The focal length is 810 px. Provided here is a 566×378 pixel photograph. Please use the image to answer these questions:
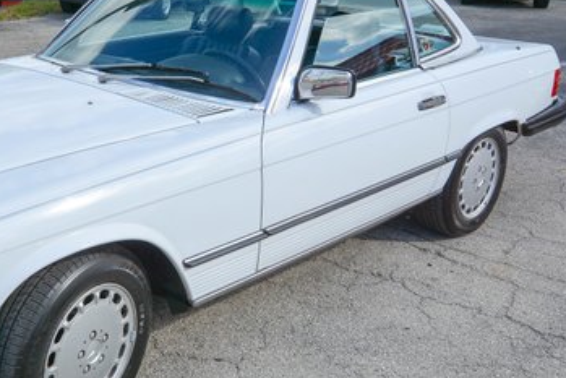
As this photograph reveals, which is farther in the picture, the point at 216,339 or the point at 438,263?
the point at 438,263

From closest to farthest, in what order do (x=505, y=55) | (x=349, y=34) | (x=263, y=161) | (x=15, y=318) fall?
1. (x=15, y=318)
2. (x=263, y=161)
3. (x=349, y=34)
4. (x=505, y=55)

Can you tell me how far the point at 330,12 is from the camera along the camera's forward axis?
3810mm

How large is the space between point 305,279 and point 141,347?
4.76ft

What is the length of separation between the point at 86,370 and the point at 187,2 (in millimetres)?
1908

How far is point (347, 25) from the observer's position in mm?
3942

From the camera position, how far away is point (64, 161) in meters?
2.69

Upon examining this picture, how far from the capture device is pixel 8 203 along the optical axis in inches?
94.2

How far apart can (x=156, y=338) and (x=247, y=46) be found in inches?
53.7

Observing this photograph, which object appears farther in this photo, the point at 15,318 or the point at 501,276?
the point at 501,276

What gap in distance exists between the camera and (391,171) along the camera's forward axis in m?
4.01

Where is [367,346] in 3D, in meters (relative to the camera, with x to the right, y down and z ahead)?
(0.36, 0.69, 3.66)

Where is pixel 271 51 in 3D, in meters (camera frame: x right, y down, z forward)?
(-0.06, -0.60, 3.52)

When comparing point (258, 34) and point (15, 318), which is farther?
point (258, 34)

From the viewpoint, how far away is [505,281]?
4452 millimetres

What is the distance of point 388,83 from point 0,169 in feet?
6.82

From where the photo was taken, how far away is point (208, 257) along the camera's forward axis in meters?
3.06

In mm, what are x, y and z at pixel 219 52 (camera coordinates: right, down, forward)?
(-290, -618, 3625)

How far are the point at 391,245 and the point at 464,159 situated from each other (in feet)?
2.07

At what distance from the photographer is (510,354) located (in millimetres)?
3720

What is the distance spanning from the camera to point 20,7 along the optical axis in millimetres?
14032

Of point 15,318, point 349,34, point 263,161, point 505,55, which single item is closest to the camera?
point 15,318

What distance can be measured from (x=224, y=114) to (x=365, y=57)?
1061 millimetres
